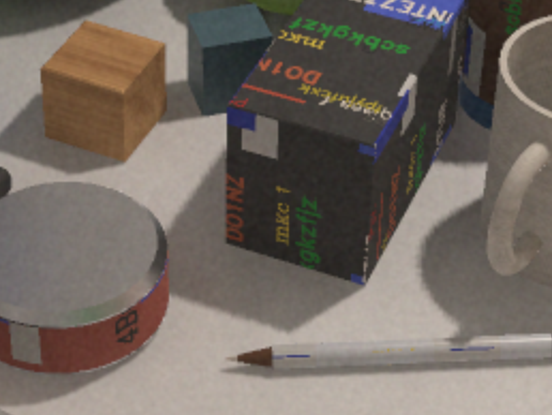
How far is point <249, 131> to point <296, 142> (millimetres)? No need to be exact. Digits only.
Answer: 21
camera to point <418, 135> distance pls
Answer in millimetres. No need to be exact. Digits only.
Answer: 780
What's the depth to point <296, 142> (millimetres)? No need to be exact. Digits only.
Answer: 728
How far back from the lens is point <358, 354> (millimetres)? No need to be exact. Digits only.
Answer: 723
